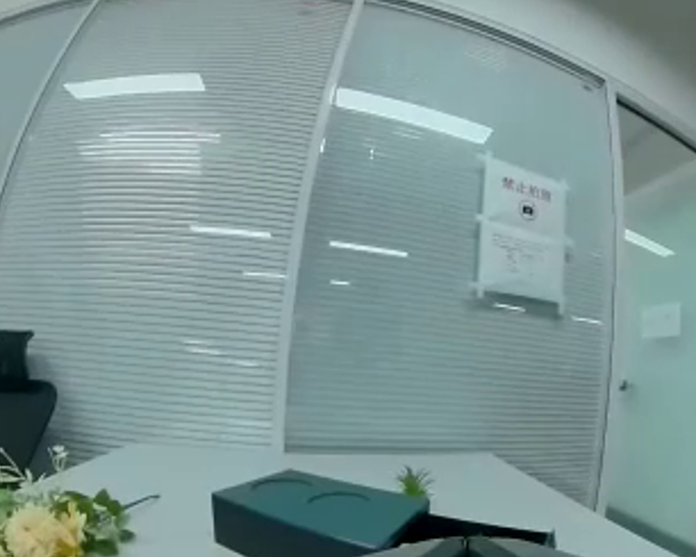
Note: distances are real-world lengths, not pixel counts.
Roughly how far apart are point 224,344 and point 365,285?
42.2 cm

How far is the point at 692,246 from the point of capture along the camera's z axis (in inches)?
55.39

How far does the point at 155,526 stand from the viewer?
1.340ft

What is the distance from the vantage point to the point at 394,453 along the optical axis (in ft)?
2.86

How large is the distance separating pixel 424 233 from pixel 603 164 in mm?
884

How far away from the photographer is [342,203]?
3.543 feet

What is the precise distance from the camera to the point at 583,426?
3.027 feet

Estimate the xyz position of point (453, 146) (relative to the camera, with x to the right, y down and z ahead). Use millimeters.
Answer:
(333, -463, 1153)

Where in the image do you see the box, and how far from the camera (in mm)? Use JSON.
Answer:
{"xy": [319, 514], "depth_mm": 338}

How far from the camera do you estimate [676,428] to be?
47.17 inches

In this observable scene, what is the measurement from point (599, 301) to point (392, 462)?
0.95 meters

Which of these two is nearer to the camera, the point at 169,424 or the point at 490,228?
the point at 169,424

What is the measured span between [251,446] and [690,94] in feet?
9.44

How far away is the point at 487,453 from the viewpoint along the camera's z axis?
879 millimetres

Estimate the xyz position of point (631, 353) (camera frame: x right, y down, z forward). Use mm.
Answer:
(1735, 385, 1624)

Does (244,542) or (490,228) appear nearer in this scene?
(244,542)

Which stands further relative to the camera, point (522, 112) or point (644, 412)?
point (644, 412)

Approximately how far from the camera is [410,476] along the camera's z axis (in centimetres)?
46.3
